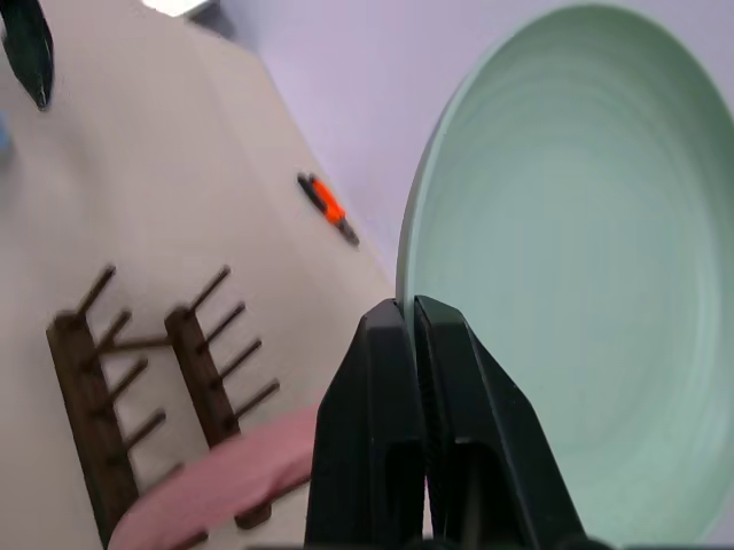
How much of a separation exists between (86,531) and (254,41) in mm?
829

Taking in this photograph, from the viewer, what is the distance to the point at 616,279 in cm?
16.4

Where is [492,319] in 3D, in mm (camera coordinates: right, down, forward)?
(40, 14, 138)

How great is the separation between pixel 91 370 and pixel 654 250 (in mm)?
354

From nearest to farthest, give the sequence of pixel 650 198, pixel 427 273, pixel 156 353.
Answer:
1. pixel 427 273
2. pixel 650 198
3. pixel 156 353

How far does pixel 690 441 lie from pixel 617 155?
0.111 meters

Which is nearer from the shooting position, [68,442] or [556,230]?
[556,230]

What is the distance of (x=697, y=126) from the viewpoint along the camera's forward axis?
6.71 inches

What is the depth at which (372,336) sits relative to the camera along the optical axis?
7.9cm

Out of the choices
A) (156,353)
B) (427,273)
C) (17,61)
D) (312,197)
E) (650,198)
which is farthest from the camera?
(312,197)

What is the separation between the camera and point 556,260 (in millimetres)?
151

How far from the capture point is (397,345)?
77mm

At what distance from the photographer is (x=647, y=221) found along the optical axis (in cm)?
17.2

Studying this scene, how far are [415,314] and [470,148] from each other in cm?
6.2

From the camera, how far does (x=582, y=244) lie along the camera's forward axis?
0.157 metres

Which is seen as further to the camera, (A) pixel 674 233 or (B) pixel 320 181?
(B) pixel 320 181

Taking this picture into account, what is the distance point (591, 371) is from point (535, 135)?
0.083 metres

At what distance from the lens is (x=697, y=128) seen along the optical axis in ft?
0.561

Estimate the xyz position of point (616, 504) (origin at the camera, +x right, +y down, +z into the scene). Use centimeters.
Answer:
(8.6, 7.8, 15.2)

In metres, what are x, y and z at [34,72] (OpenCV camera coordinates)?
(-0.170, -0.105, 0.233)

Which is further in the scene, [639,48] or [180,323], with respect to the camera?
[180,323]

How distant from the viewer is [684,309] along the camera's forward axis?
0.178m

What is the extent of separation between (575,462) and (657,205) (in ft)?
0.338
